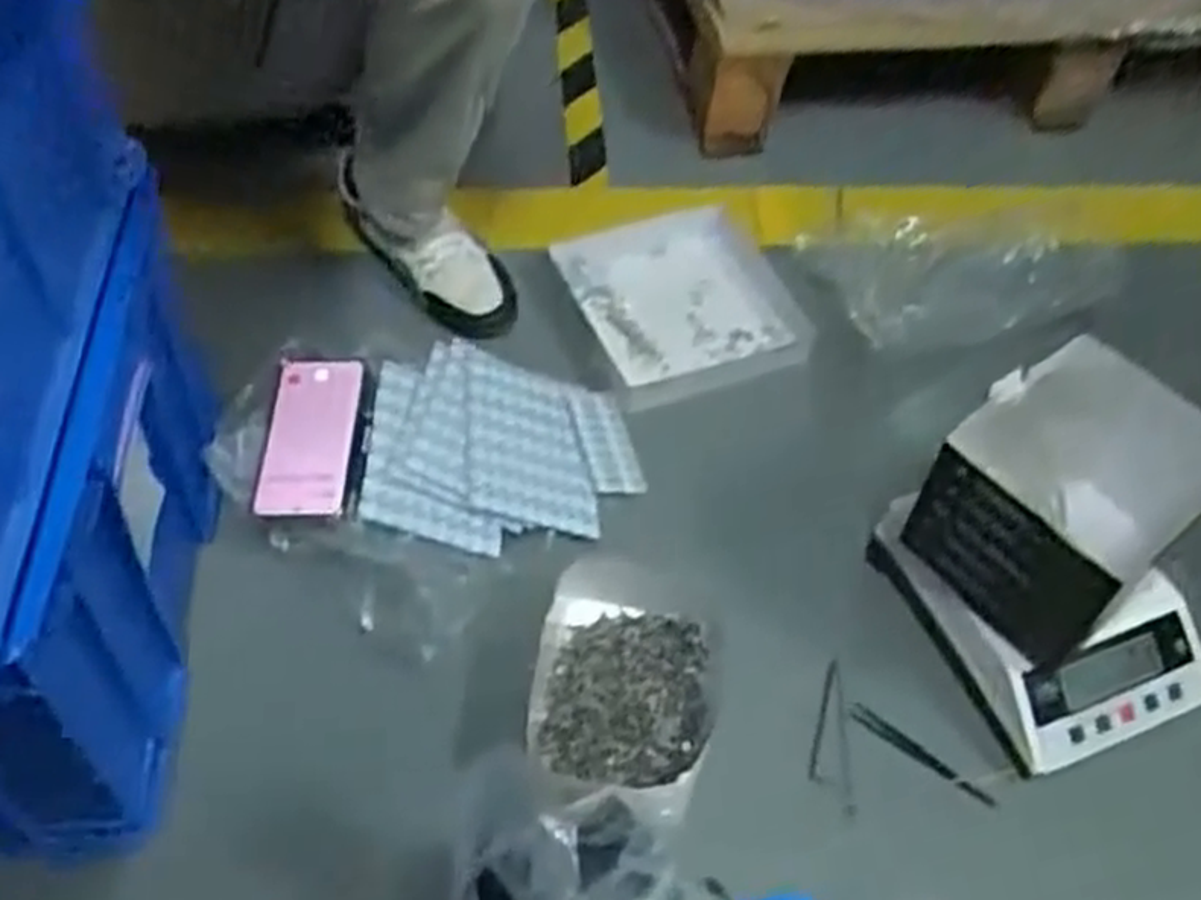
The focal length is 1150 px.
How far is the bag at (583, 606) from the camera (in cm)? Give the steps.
Opposite edges: (648, 566), (648, 823)
Real span ≈ 19.6 cm
Span in pixels = 823 − 566 = 257 px
Distance = focal length × real span / span in pixels = 1150 × 19.6 / 257 = 87.7 cm
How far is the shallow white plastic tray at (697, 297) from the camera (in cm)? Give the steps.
Opposite edges: (550, 247), (807, 354)
Real span ≈ 28.2 cm
Span in pixels = √((807 − 550)² + (354 − 247)²) = 278 px
Distance = focal length × real span / span in pixels = 1150 × 28.2 / 278 = 116.7 cm
